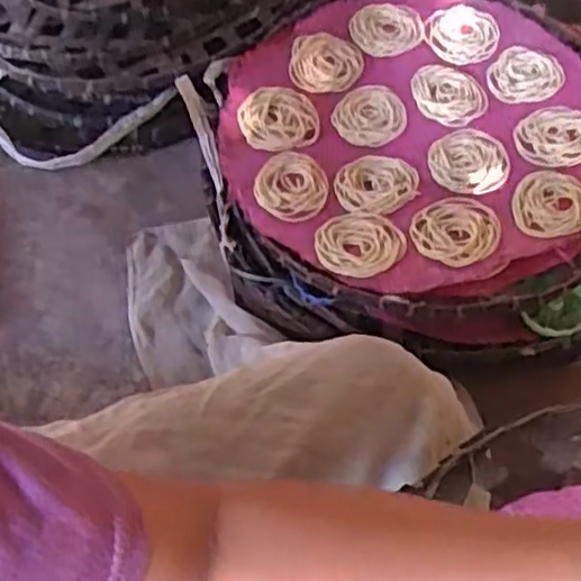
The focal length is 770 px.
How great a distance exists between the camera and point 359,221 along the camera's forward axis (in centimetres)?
64.8

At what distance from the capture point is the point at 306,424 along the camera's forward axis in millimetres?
460

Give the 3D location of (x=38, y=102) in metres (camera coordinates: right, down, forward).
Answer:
(-0.264, -0.197, 0.827)

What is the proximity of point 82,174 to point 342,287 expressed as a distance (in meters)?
0.339

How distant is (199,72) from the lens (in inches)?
31.02

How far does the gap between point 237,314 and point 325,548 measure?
419mm

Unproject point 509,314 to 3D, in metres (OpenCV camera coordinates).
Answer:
(0.179, 0.019, 0.618)

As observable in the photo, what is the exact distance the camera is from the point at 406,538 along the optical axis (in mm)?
291

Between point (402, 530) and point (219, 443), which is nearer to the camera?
point (402, 530)

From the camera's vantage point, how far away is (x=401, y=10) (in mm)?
764

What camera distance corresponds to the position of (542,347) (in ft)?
2.067

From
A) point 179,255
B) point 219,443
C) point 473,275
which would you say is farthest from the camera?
point 179,255

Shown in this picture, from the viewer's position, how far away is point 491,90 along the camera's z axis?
2.408ft

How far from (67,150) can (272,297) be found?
11.64 inches

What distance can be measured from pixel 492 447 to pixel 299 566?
0.167 meters

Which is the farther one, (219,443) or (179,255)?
(179,255)

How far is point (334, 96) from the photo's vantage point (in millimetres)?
730

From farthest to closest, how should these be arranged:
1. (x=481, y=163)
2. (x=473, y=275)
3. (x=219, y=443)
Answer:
(x=481, y=163), (x=473, y=275), (x=219, y=443)

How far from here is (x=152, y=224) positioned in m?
0.796

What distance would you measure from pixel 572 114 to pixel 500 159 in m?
0.089

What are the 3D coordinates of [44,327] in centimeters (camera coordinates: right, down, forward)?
(-23.3, 3.6, 73.9)

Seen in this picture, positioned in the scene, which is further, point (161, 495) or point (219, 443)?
point (219, 443)

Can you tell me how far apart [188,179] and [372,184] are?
0.224 m
